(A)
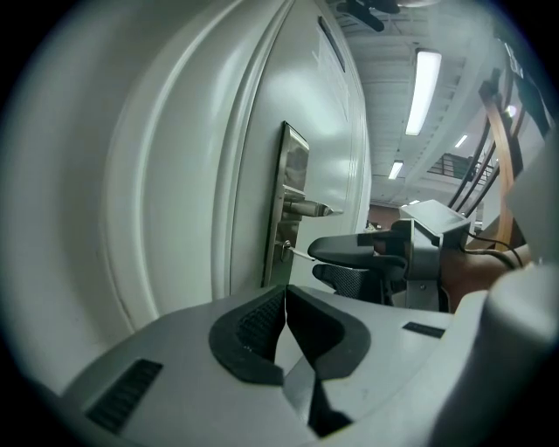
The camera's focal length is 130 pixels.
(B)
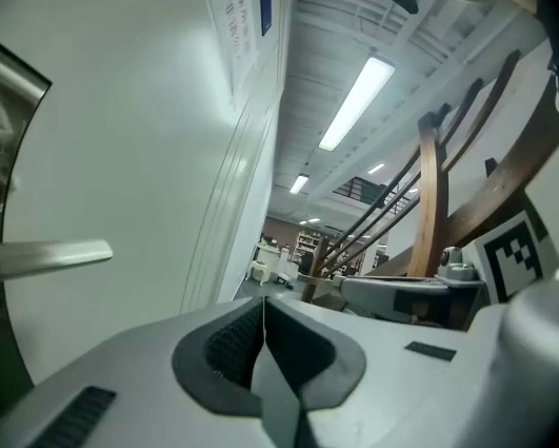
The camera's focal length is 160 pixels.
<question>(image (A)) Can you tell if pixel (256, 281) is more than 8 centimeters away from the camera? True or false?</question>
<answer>True</answer>
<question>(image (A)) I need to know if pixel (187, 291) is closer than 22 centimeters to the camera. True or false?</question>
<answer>True</answer>
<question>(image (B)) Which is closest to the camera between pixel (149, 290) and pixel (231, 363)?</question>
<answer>Pixel (231, 363)</answer>
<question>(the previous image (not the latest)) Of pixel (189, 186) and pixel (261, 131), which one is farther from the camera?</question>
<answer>Pixel (261, 131)</answer>
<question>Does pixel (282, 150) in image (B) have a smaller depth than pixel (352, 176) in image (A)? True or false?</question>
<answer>False</answer>
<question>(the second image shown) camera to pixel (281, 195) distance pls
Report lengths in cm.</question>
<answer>Approx. 399.9 centimeters</answer>
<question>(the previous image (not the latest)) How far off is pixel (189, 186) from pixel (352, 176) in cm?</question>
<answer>Approx. 74.5 centimeters</answer>
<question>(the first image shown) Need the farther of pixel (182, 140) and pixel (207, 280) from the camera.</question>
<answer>Pixel (207, 280)</answer>
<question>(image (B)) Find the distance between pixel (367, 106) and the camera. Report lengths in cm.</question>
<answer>Approx. 103.2 centimeters</answer>
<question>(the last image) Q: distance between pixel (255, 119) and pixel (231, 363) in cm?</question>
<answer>Approx. 82.5 centimeters</answer>
